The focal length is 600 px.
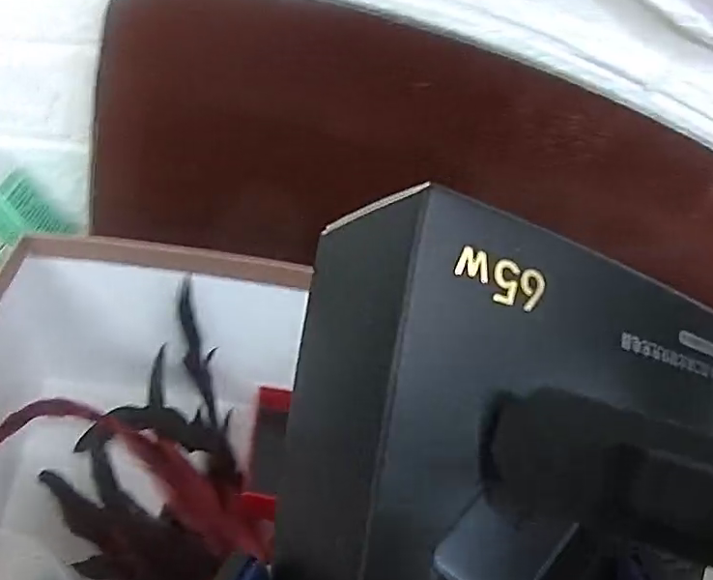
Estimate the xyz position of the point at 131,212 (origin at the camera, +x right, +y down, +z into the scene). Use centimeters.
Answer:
(-16.5, -6.2, 41.3)

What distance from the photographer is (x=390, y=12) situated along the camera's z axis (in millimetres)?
349

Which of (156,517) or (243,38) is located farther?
(243,38)

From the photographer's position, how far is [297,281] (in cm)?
32.3

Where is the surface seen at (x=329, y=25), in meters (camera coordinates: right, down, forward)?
(-0.021, -0.164, 0.341)

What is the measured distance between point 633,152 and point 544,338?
0.35 m

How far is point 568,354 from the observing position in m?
0.09

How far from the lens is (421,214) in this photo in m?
0.08

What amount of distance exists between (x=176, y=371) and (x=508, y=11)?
30.9 centimetres

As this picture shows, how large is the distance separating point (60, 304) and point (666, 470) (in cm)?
33.6

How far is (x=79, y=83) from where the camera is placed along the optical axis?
0.37m

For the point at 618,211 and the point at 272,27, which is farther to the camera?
the point at 618,211

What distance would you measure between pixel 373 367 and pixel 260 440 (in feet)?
0.93

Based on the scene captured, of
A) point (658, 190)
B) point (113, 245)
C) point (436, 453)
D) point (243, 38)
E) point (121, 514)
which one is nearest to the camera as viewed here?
point (436, 453)

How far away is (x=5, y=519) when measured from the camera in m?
0.27

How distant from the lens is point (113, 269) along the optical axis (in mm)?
311

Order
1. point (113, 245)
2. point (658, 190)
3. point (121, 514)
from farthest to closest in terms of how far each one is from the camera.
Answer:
1. point (658, 190)
2. point (113, 245)
3. point (121, 514)

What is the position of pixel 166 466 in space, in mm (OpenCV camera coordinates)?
(-99, 86, 284)

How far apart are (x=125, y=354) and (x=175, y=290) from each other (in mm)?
61

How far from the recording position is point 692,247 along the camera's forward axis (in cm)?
42.0

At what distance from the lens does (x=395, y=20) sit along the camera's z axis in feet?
1.11

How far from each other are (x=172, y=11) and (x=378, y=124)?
15.5cm

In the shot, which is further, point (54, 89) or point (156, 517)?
point (54, 89)
